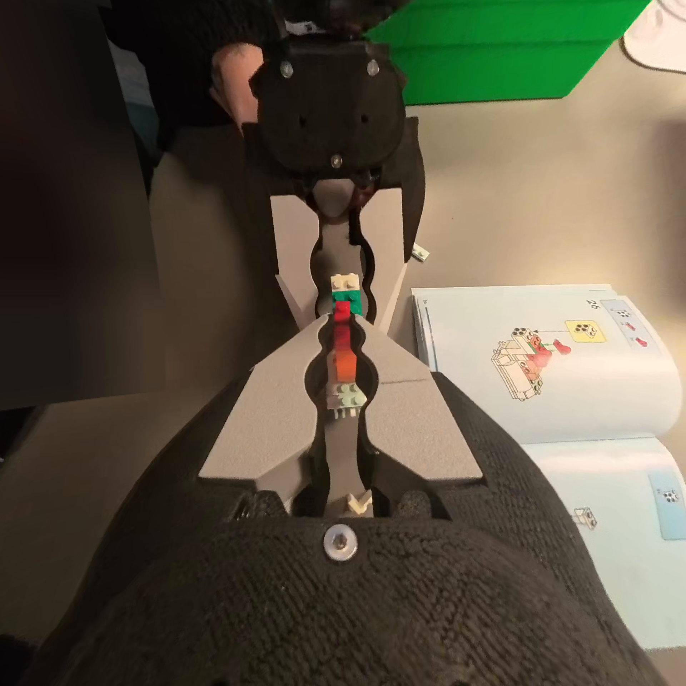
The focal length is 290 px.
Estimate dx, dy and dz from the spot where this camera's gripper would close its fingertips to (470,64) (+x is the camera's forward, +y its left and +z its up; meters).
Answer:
(0.099, -0.112, 0.231)

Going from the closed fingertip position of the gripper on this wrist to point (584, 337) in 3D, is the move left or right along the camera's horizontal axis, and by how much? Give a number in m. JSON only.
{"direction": "right", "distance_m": 0.177}

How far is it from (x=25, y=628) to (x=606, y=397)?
39.8 cm

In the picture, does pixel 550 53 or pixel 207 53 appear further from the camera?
pixel 550 53

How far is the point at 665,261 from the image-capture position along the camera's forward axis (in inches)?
9.91

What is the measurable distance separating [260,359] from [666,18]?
576 mm

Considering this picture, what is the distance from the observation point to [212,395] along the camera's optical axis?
0.213 metres

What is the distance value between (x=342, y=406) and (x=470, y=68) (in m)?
0.314

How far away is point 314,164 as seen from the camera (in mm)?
145

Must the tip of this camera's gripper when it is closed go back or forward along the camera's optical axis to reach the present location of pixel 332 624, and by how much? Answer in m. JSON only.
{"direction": "back", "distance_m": 0.112}

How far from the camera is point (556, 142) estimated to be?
28.1 centimetres

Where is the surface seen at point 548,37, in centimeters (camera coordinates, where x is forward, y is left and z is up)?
(23.6, -16.9, 25.0)

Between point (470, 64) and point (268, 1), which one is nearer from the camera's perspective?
point (268, 1)

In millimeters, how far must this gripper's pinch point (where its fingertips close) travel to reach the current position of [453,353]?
98

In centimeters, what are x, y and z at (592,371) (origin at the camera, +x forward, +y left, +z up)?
(20.0, -17.4, -2.0)

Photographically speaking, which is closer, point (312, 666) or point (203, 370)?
point (312, 666)

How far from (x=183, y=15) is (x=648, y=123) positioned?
42.8 cm

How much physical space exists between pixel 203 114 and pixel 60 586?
1.230 ft

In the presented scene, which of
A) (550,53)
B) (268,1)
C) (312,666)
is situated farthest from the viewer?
(550,53)

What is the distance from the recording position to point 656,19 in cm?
32.0

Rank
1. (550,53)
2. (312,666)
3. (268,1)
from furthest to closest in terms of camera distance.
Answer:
(550,53) → (268,1) → (312,666)

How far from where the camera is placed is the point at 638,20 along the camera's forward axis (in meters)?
0.319

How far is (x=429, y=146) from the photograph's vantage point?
0.275 metres

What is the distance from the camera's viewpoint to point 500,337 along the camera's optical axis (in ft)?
0.693

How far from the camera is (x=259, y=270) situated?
0.239 metres

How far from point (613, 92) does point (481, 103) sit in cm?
14.2

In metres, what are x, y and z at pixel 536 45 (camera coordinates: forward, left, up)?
(0.241, -0.162, 0.249)
